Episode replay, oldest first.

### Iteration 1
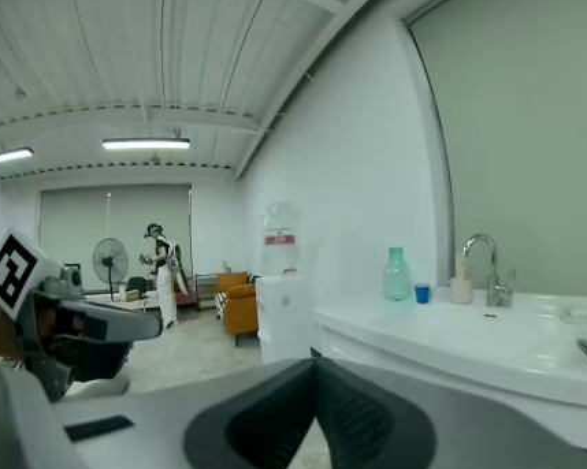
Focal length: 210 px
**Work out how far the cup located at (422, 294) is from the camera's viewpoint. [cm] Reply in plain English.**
73 cm, roughly.


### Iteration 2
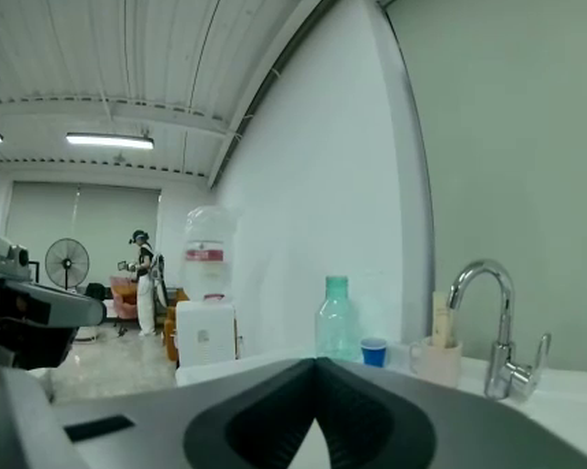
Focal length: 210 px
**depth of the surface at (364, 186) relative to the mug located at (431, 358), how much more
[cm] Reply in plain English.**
Estimated 35 cm.

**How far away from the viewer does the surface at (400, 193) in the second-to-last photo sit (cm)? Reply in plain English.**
The camera is 97 cm from the surface at (400, 193) in the second-to-last photo.

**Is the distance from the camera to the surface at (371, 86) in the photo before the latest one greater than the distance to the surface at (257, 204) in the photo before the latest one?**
nope

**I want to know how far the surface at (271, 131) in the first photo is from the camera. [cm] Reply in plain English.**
Its depth is about 282 cm.

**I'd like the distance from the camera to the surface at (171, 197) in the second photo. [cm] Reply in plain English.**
Roughly 376 cm.

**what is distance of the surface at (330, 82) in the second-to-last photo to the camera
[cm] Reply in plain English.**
Roughly 155 cm.

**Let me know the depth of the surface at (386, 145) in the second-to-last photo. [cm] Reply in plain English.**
I'd say 105 cm.

